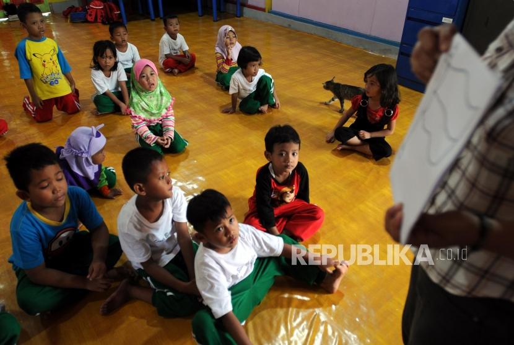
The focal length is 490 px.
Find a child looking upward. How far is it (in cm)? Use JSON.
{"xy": [283, 189], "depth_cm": 217.6}
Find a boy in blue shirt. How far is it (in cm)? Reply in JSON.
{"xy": [56, 235], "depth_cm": 188.5}
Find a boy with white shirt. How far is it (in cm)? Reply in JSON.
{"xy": [156, 239], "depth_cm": 189.3}
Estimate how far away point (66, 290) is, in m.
1.883
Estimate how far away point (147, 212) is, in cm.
185.3
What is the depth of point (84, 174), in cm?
241.1
